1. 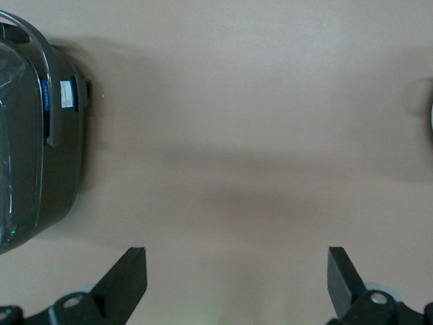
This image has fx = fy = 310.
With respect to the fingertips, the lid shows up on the left side of the frame.
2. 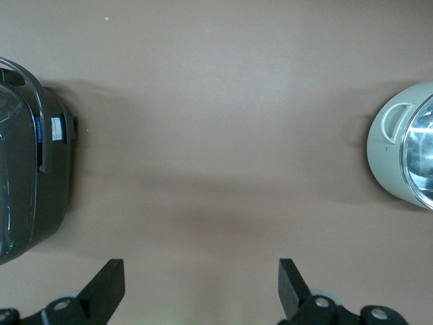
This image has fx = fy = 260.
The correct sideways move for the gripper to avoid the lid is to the right.
